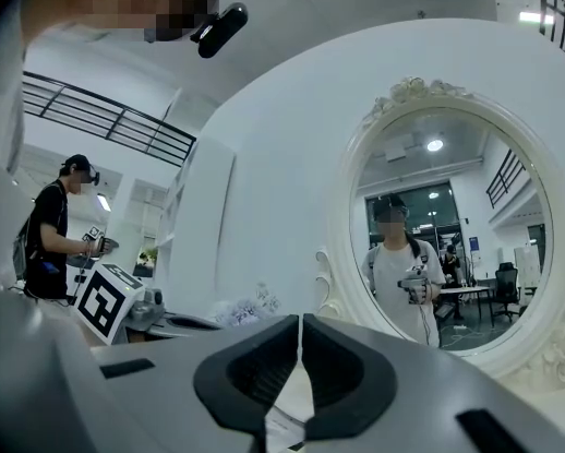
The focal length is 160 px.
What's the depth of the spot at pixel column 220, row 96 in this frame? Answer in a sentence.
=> I'd say 379.2 cm.
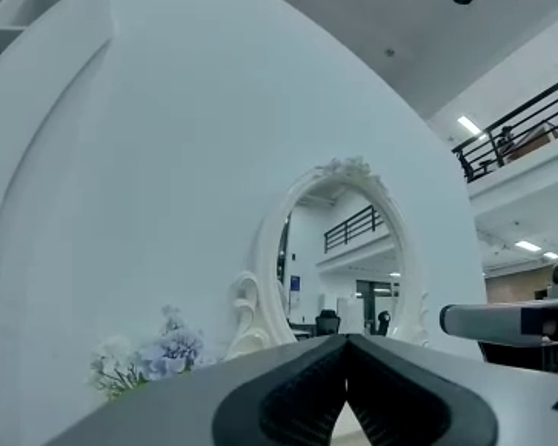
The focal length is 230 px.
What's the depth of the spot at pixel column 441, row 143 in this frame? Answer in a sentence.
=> I'd say 115.6 cm.
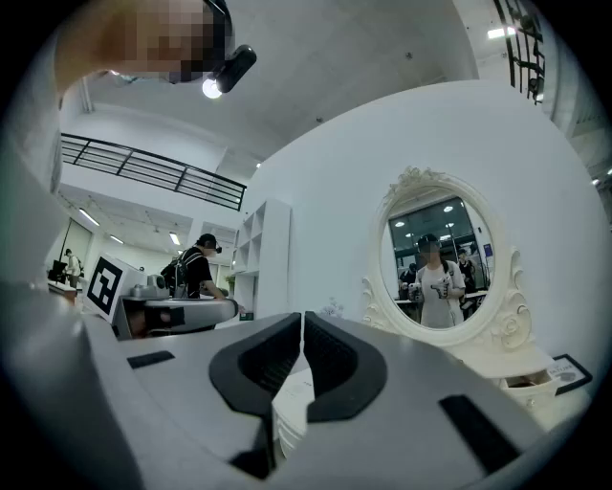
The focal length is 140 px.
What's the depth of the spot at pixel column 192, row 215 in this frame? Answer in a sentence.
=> I'd say 255.5 cm.
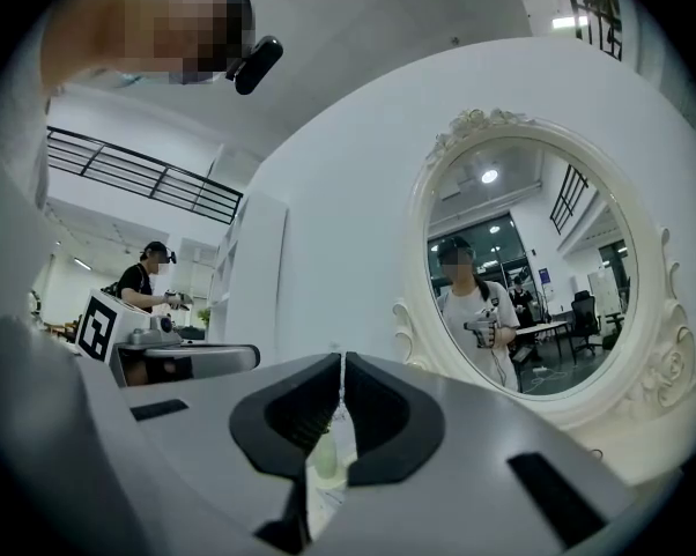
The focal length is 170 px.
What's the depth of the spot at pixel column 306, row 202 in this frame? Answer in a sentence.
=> I'd say 89.0 cm.
